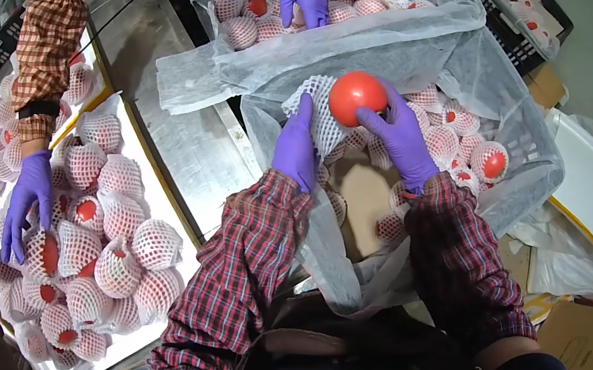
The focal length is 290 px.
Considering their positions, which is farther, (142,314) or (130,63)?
(130,63)

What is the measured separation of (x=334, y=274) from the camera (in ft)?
1.105

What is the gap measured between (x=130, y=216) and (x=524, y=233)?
1.628 m

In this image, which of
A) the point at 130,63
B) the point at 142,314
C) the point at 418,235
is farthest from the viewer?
the point at 130,63

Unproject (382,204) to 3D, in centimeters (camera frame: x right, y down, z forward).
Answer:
(19.5, 4.2, 63.7)

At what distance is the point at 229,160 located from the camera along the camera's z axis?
0.522m

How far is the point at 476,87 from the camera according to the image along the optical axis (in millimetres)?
479

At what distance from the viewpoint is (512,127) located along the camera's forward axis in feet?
1.495

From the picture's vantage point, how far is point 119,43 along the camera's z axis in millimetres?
590

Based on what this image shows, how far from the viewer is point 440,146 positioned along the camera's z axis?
0.541 meters

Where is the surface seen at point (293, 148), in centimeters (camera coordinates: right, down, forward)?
(-0.4, -4.0, 32.0)

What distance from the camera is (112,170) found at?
1.354 feet

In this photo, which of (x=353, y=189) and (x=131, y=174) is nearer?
(x=131, y=174)

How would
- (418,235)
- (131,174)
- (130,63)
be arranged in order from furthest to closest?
1. (130,63)
2. (131,174)
3. (418,235)

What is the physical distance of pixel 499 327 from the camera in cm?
22.0

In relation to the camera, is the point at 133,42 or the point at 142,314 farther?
the point at 133,42

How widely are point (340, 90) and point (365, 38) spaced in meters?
0.122

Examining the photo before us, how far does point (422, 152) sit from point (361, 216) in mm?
320

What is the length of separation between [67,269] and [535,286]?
2.038 m

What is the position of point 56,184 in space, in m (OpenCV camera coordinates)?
(-0.435, -0.010, 0.393)

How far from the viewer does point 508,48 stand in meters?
0.720

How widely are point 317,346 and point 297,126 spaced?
0.751ft

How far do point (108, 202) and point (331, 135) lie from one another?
1.178 feet
